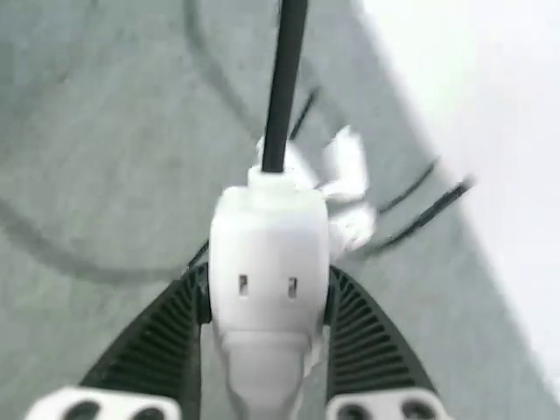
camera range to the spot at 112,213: 261 millimeters
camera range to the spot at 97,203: 257 millimeters
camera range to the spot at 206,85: 297 millimeters
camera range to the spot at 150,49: 278 millimeters
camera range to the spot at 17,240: 237 millimeters
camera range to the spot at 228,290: 109 millimeters
